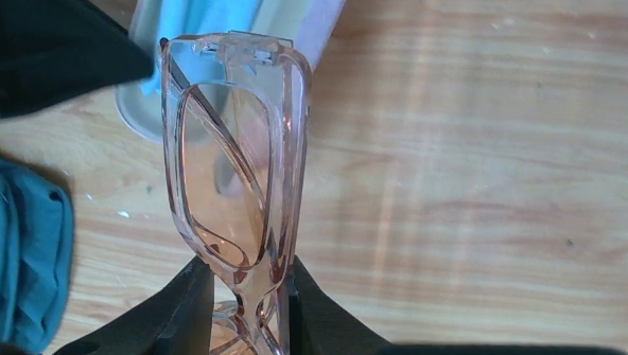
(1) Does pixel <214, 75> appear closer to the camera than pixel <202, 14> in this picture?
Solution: yes
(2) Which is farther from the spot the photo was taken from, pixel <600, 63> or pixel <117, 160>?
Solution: pixel <117, 160>
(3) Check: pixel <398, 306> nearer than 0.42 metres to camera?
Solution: yes
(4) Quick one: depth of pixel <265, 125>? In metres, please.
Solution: 0.135
